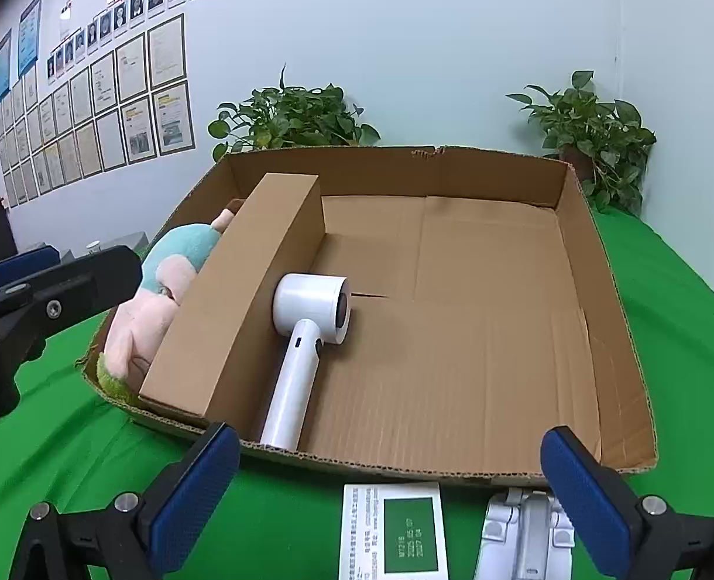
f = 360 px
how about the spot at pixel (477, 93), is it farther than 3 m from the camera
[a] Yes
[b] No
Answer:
b
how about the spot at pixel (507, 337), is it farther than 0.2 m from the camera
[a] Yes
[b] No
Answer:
a
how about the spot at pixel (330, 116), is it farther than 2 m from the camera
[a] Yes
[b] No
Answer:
b
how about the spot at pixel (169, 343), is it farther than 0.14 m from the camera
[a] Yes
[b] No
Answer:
a
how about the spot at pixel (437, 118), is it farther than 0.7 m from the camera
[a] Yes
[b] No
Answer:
a
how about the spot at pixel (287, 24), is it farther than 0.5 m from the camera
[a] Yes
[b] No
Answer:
a
